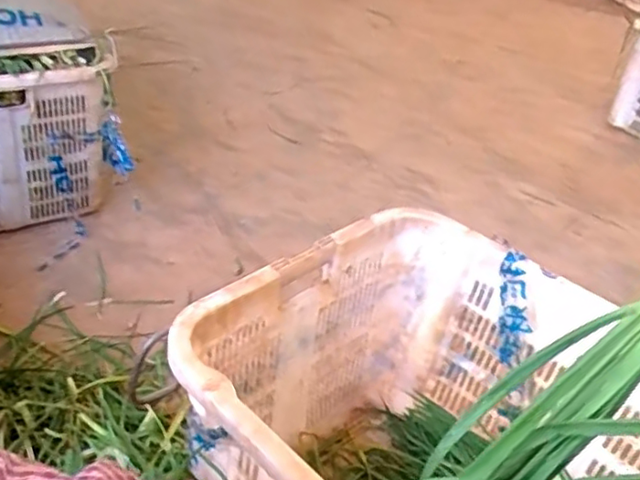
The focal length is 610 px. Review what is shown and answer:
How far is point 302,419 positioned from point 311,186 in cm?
64.0

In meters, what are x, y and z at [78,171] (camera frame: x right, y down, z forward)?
(-0.504, -0.143, 1.236)

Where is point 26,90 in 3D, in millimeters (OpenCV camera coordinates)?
(-536, -274, 1068)

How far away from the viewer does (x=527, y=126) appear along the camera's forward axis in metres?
1.932

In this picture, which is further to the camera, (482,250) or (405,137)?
(405,137)

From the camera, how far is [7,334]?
100.5 centimetres

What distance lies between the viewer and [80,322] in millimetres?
1079

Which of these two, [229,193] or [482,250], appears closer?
[482,250]

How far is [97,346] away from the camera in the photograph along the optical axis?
40.20 inches

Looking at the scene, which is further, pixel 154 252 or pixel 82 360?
pixel 154 252

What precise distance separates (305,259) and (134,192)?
0.714 meters

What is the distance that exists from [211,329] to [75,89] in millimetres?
677

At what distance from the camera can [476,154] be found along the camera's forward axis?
1844mm

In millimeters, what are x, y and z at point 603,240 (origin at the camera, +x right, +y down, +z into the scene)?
(664, 1, 1521)

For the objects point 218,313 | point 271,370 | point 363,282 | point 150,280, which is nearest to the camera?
point 218,313

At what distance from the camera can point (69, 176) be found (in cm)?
118.8

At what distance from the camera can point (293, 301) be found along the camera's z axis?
0.776m

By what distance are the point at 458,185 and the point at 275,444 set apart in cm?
125.1

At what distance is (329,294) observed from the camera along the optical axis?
0.837 meters

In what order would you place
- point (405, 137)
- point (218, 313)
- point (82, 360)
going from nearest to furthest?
point (218, 313) < point (82, 360) < point (405, 137)

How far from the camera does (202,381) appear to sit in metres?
0.568

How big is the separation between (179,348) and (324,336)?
311 mm

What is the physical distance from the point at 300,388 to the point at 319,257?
238 mm
